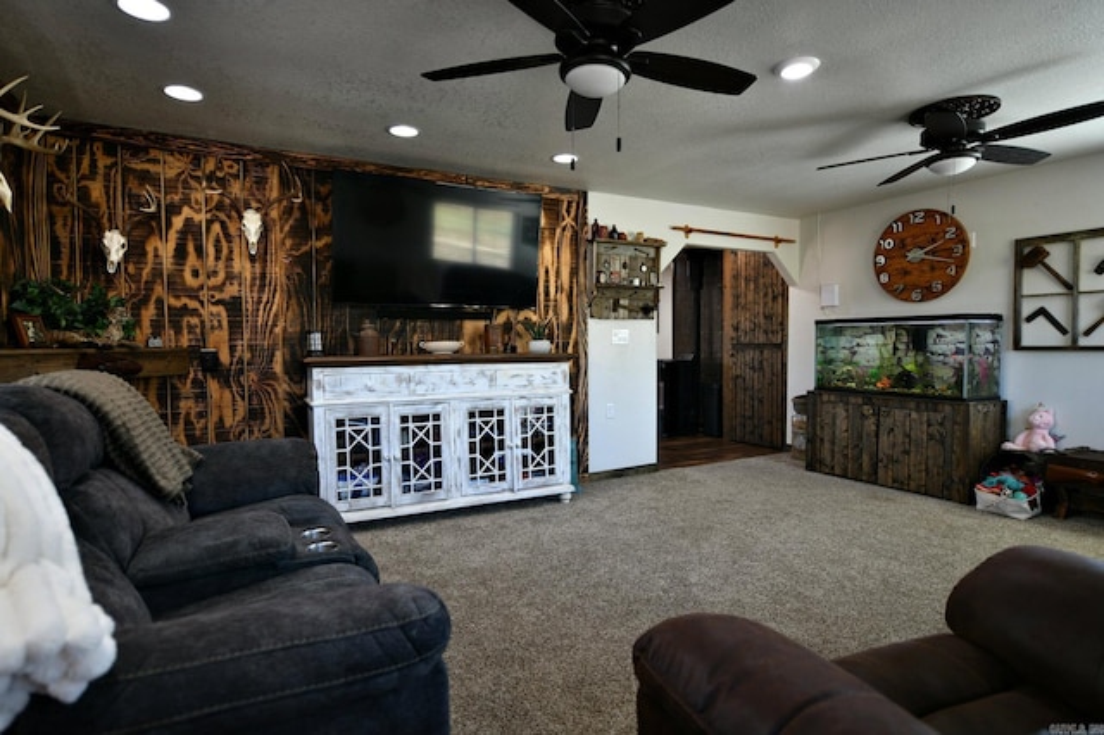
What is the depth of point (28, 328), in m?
2.789
